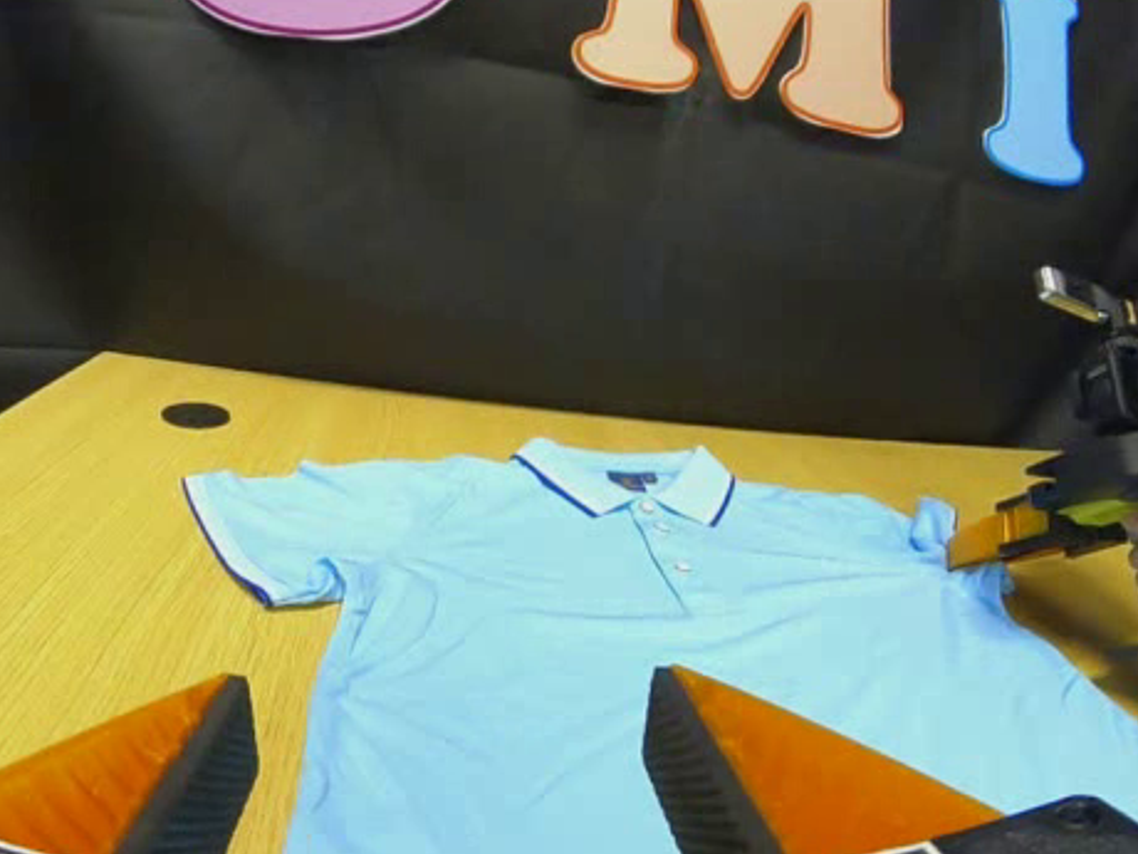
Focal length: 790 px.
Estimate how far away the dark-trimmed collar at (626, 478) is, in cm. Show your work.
Actual size ~ 14.7 cm
Opposite edges: (534, 470), (731, 487)
Apparent size = sqrt((731 - 534)**2 + (487 - 470)**2) = 198 px
Distance = focal length * actual size / apparent size = 790 * 14.7 / 198 = 58.7 cm
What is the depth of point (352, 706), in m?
0.291
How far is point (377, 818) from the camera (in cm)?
22.9
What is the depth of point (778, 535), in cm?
48.7
